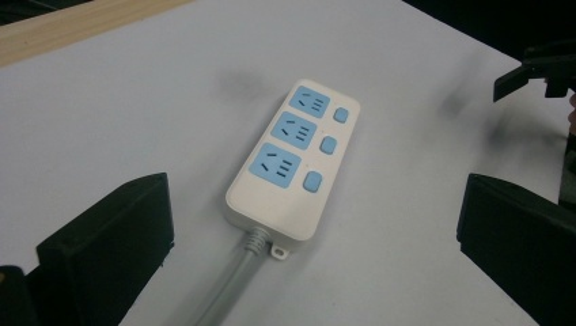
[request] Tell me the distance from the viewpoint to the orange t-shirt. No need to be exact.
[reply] can't see any orange t-shirt
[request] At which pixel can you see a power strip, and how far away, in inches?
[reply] [292, 174], 9 inches
